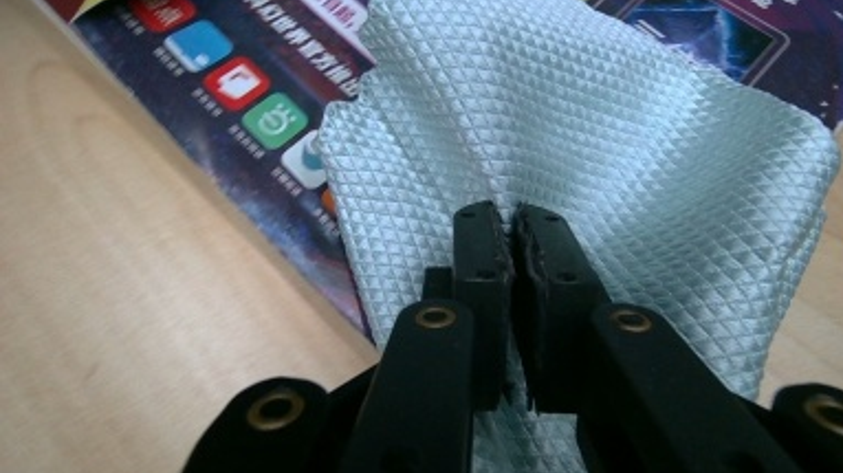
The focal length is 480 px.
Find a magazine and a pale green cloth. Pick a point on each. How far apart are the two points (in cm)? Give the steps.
Magazine: pixel (188, 64), depth ≈ 12.8 cm
Pale green cloth: pixel (615, 119), depth ≈ 11.2 cm
Offset across the image ≈ 11.1 cm
Depth offset = 12.8 - 11.2 = 1.6 cm
Total distance = √(offset across the image² + depth offset²) = √(11.1² + 1.6²) = 11.2 cm
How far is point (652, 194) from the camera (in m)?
0.11
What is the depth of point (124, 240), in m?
0.12
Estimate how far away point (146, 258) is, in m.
0.12
